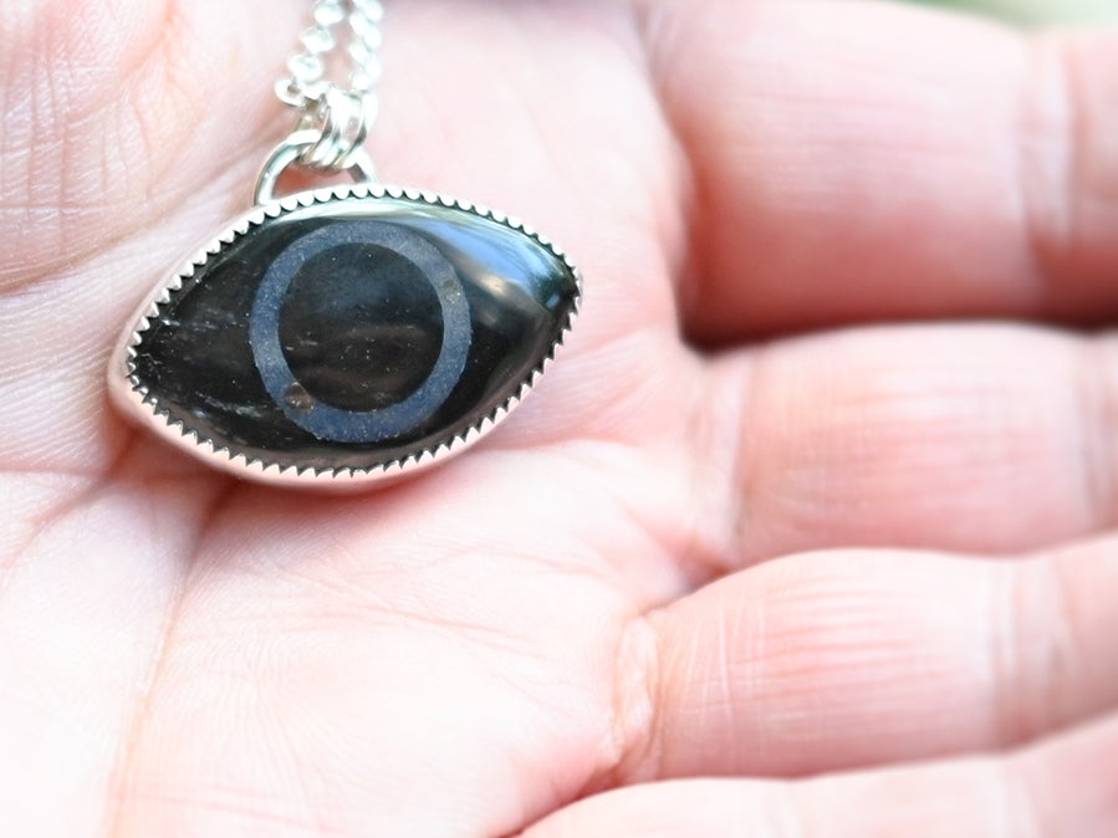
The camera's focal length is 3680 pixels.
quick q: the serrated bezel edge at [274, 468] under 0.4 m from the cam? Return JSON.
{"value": true}
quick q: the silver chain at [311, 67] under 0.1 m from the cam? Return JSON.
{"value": false}
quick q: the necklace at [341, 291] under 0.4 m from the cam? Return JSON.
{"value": true}
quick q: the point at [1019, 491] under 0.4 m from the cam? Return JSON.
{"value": true}
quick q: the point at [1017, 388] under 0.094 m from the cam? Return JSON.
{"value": false}
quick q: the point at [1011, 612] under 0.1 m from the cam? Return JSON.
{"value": false}
